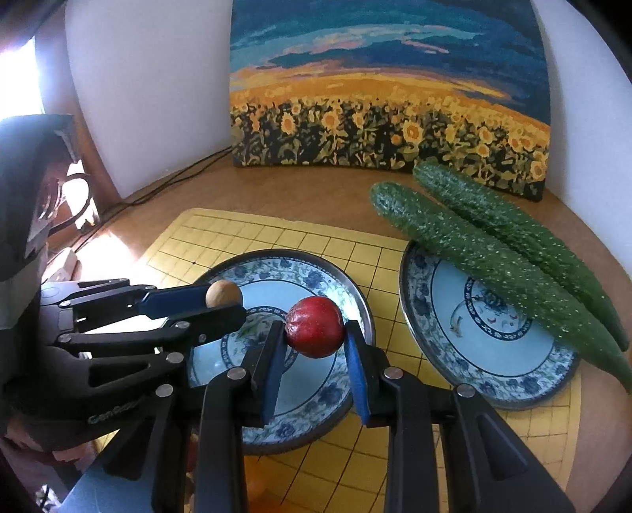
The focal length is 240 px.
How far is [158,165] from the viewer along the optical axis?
0.392 m

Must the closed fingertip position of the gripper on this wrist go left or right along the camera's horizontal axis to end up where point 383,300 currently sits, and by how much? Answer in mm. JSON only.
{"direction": "right", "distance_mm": 47}

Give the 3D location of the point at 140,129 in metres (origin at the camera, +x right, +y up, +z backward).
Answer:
(-0.342, 0.264, -0.325)

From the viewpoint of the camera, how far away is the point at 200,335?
0.359 ft

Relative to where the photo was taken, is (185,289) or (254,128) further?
(254,128)

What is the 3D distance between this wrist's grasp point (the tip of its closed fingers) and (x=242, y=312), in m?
0.049

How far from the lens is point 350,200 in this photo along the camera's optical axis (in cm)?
26.2

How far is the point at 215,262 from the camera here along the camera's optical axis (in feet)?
0.706

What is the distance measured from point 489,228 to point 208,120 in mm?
472

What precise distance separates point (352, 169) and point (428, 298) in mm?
220

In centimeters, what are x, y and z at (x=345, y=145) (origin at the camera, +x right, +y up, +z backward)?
(3.9, 16.2, -29.8)

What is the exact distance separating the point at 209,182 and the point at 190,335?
1.046ft

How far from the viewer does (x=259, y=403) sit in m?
0.064

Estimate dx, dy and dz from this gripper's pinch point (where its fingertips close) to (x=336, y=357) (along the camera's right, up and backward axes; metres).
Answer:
(0.011, -0.020, -0.011)

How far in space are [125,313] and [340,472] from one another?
156 millimetres

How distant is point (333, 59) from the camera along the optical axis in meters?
0.237

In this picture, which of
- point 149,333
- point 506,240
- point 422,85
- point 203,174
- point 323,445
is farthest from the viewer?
point 203,174

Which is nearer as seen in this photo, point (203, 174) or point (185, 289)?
point (185, 289)

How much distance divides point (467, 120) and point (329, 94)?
185 millimetres

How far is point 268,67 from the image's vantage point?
26.3 cm

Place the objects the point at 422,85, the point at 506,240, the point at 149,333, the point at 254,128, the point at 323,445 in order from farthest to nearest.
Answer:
1. the point at 254,128
2. the point at 422,85
3. the point at 506,240
4. the point at 323,445
5. the point at 149,333

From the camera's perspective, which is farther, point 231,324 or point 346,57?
point 346,57

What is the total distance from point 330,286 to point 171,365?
0.393 feet

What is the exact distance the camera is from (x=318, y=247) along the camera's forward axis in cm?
21.2

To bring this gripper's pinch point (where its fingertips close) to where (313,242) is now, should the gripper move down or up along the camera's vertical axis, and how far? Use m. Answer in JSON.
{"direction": "up", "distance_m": 0.056}

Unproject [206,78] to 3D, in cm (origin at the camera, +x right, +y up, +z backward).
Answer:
(-20.0, 34.2, -31.2)

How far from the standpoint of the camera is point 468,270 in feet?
0.448
